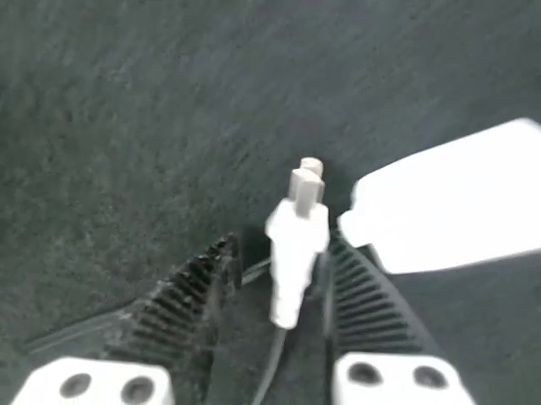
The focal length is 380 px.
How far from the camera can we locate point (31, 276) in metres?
0.131

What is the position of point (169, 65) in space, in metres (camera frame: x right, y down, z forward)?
(-0.026, -0.035, 0.103)

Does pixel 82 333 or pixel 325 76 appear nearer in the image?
pixel 325 76

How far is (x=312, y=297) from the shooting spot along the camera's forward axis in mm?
135

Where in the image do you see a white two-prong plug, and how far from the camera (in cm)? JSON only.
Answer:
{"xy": [296, 240], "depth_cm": 10.5}

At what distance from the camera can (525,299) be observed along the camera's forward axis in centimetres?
13.4

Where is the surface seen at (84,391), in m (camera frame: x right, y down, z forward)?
(-0.035, 0.037, 0.074)

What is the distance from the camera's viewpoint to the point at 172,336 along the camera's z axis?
0.088 metres

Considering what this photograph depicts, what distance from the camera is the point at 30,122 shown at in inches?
4.30

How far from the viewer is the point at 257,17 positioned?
0.098 metres

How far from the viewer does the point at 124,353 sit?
8.1cm

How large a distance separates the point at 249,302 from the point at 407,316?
0.198ft

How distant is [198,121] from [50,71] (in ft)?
0.134

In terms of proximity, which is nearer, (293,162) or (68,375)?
(68,375)

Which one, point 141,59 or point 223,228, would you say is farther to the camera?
point 223,228

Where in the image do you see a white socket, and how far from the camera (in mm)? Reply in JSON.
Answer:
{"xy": [447, 207], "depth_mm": 110}

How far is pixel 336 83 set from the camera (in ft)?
0.342

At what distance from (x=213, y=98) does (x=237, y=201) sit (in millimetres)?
32

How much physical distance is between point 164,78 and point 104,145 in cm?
2.7
